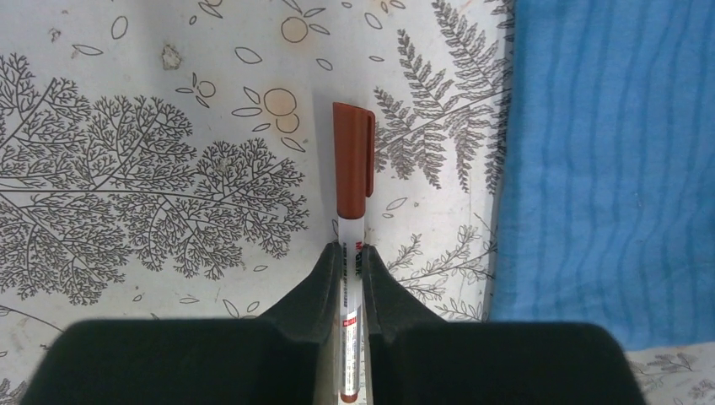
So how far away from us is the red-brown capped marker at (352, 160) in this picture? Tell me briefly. Maybe 5.1 inches.
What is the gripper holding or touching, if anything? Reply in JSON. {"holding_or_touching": "marker"}
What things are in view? A capped marker, a blue cloth, a plant-patterned surface and the dark jaws of a gripper are in view.
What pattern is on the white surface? It has dark line drawings of branching plants, fern-like fronds, small leaves and round berries.
